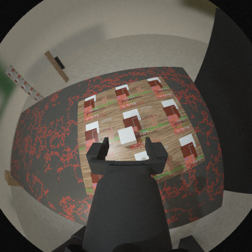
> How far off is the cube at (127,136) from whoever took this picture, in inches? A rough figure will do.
About 10 in.
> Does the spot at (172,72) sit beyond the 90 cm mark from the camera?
no
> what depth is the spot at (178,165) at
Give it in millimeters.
239 mm.
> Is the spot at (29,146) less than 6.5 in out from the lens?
no
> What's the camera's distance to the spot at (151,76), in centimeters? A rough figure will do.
About 40 cm.
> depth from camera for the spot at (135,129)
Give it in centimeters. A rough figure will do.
It's 31 cm away.
